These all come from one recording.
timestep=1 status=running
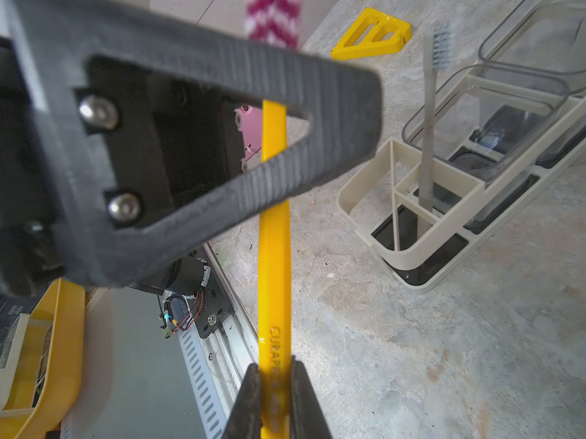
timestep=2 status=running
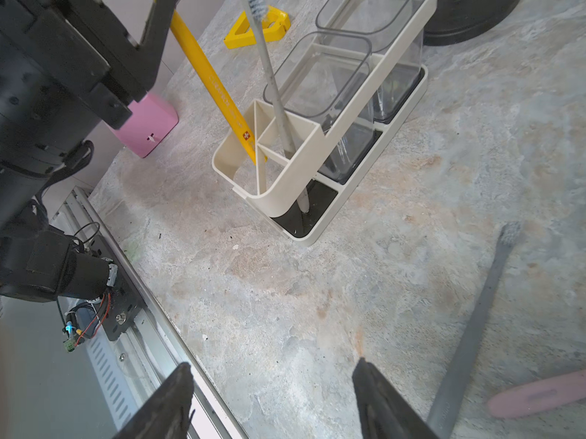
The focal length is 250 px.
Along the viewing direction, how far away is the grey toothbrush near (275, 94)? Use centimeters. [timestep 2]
About 19.9 cm from the camera.
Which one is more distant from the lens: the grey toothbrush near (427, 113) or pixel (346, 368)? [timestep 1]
Pixel (346, 368) lies farther out.
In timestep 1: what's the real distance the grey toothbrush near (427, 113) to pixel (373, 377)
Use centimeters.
My estimate is 23.5 cm.
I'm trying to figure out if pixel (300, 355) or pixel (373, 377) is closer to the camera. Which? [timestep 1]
Pixel (373, 377) is nearer the lens.
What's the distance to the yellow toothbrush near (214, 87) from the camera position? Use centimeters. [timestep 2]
Around 19.6 cm.
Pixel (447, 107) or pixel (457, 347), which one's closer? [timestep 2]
It looks like pixel (457, 347) is nearer.
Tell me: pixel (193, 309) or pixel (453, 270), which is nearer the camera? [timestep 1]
Pixel (453, 270), it seems.
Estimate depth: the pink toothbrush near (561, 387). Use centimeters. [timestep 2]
About 17.8 cm from the camera.
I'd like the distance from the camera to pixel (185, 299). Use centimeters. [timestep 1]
43.4 cm.
